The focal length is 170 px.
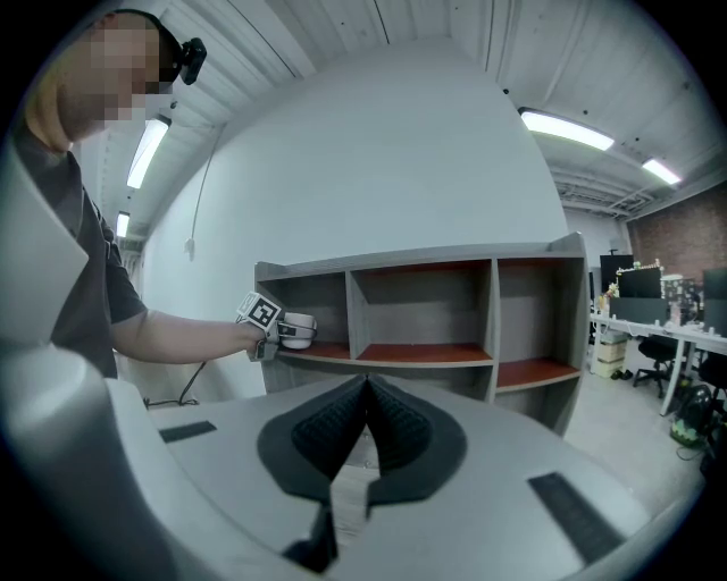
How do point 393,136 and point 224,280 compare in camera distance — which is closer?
point 393,136

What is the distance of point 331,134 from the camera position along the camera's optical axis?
0.57m

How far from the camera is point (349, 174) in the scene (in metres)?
0.54

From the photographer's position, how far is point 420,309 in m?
0.45

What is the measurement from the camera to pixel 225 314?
718 mm

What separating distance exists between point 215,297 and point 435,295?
1064 millimetres

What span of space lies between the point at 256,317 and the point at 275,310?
1.88 inches

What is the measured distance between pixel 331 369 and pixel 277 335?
0.755ft

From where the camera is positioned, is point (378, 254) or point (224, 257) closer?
point (378, 254)

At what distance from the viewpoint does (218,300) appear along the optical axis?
0.74 meters

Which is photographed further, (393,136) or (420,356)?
(393,136)

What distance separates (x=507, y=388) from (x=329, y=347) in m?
0.45

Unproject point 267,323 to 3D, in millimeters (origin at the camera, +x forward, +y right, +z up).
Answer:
(360, -232, -76)

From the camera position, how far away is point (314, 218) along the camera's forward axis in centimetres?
57.7

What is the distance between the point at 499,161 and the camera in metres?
0.39

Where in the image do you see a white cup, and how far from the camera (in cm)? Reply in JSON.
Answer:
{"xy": [299, 319], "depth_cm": 44.3}

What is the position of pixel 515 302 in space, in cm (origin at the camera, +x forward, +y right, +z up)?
(38.5, 40.8, -3.0)

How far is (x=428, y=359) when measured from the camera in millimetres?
352
